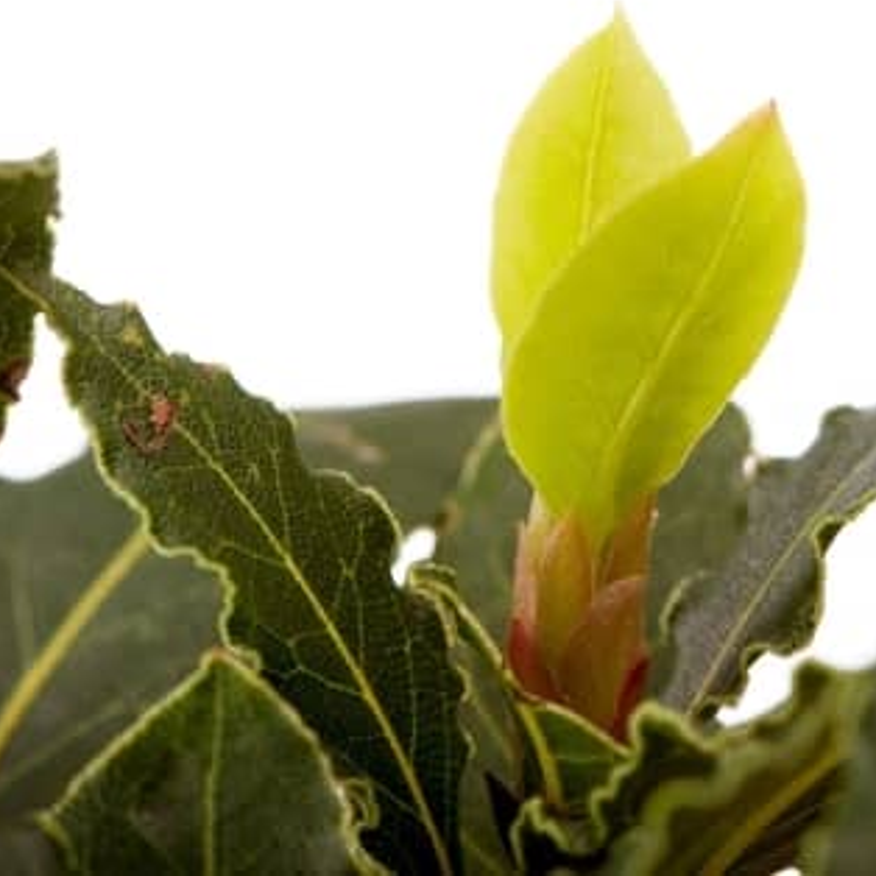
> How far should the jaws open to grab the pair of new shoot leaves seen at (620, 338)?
1.4 centimetres.
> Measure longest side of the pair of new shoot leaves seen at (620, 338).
3.8 centimetres.
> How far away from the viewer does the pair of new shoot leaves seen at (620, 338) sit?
21.1 centimetres.
